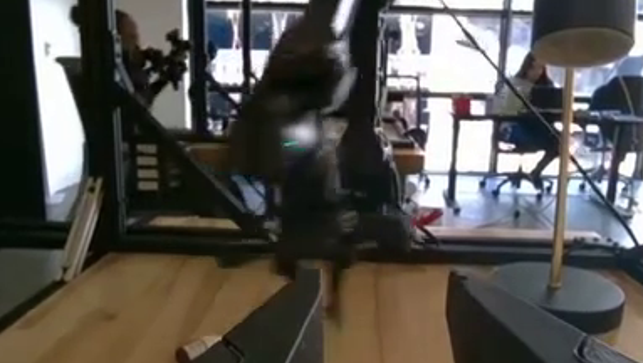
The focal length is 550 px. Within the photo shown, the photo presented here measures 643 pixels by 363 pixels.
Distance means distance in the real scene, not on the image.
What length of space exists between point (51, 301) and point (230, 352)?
626 mm

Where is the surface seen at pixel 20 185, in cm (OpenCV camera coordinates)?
(-189.4, 2.9, 353.0)

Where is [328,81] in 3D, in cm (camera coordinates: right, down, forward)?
(0.7, -9.3, 51.8)

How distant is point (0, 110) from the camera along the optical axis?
3.435 meters

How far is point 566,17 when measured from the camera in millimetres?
508

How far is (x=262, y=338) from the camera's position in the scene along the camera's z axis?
0.246ft

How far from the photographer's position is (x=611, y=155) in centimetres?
457.8

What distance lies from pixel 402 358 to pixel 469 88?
15.039 feet

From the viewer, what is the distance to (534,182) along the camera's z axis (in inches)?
181.15

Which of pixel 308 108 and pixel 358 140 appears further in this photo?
pixel 358 140

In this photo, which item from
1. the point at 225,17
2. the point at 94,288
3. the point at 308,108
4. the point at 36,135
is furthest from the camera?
the point at 225,17

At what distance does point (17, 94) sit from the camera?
3.451 meters

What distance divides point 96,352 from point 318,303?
48.5cm

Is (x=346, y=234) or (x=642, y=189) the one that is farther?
(x=642, y=189)

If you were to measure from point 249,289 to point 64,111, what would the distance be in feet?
11.272

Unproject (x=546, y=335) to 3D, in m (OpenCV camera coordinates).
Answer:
(0.031, 0.021, 0.073)

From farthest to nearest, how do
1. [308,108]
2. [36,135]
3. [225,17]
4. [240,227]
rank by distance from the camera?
1. [225,17]
2. [36,135]
3. [240,227]
4. [308,108]

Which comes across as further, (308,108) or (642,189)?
(642,189)

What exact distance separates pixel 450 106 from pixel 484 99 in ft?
0.992

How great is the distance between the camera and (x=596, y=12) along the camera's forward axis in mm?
498

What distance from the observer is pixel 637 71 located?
4677mm

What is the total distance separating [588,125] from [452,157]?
1.184 m

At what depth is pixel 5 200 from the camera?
11.519ft
